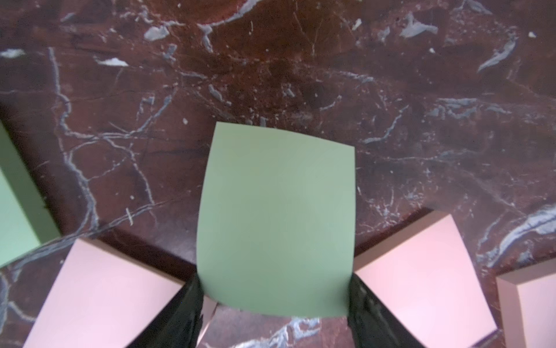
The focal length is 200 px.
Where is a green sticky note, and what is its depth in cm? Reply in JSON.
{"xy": [276, 226], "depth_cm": 9.4}
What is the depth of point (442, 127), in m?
0.13
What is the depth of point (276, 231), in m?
0.09
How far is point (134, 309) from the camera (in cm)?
10.1
